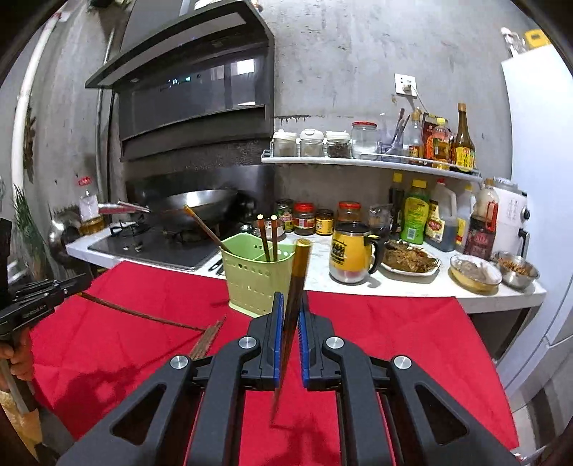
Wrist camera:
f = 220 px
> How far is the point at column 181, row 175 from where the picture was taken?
approx. 92.3 centimeters
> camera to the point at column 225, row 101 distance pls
approx. 70.9 centimeters
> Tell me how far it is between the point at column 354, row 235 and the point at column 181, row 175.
approx. 85.6 centimeters
